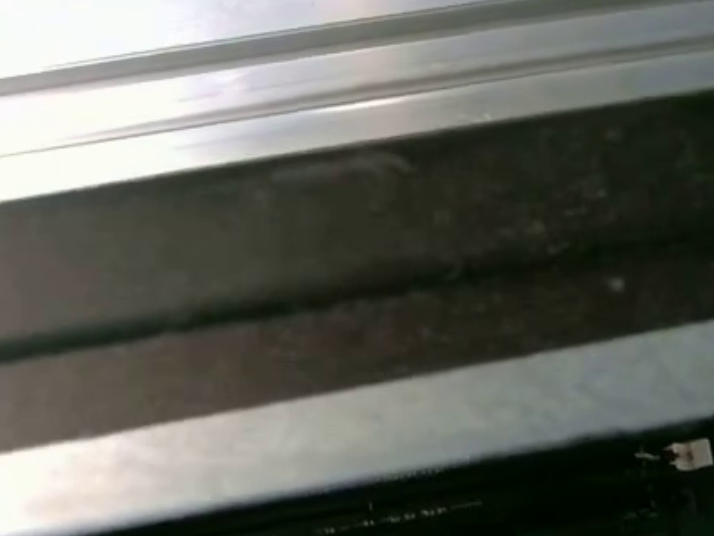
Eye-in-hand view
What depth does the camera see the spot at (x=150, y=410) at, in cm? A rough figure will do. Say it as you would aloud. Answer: four centimetres
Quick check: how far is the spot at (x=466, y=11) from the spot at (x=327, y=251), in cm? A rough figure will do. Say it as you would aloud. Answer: twenty centimetres
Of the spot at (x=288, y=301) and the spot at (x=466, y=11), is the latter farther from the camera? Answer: yep
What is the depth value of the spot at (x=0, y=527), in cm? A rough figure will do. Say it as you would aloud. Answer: four centimetres
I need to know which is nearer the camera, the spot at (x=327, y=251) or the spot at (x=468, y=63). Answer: the spot at (x=327, y=251)
